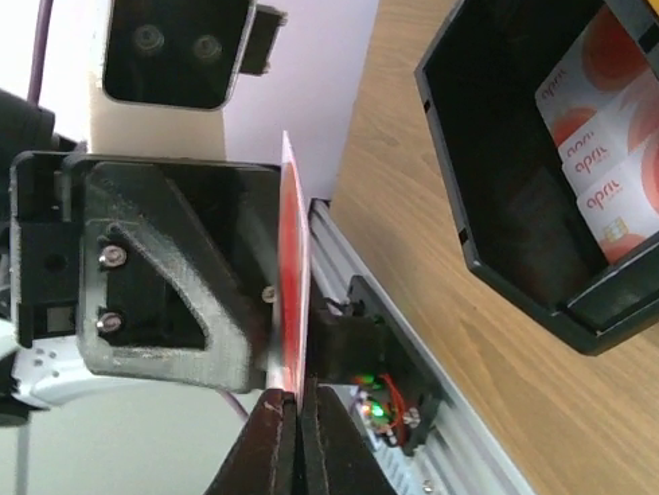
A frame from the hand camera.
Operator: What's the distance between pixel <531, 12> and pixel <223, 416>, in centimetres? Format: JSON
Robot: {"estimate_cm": 78.0}
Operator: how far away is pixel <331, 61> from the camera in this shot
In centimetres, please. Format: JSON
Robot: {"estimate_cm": 67.3}
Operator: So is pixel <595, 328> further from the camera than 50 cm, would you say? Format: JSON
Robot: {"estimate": false}
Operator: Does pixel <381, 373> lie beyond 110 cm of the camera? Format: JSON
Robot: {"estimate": false}
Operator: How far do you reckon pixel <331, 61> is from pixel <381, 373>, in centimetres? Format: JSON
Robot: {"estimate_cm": 40.9}
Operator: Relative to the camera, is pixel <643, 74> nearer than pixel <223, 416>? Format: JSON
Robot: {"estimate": true}
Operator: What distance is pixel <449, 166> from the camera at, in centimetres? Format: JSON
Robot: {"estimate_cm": 27.4}
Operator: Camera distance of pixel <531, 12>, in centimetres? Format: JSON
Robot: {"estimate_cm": 28.9}
